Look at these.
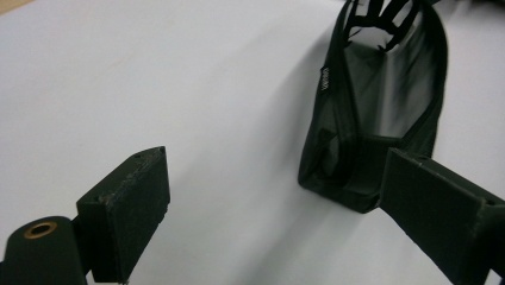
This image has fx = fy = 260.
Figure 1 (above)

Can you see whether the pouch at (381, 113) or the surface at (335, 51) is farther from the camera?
pouch at (381, 113)
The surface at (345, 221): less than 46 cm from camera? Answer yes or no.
Yes.
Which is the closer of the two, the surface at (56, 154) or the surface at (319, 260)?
surface at (319, 260)
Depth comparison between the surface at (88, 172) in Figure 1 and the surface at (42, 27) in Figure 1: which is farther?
surface at (42, 27) in Figure 1
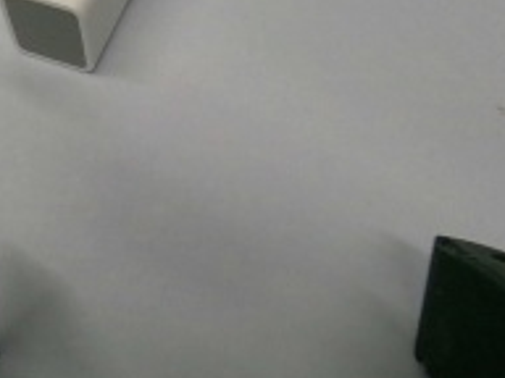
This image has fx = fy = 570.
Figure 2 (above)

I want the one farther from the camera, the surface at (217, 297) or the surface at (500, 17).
surface at (500, 17)
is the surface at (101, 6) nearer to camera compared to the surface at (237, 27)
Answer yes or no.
Yes.
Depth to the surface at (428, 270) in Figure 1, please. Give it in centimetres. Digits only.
17.1
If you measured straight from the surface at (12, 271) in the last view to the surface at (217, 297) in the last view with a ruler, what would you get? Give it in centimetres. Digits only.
3.9
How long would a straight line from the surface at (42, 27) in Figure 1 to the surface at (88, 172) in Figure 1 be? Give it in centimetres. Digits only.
19.7
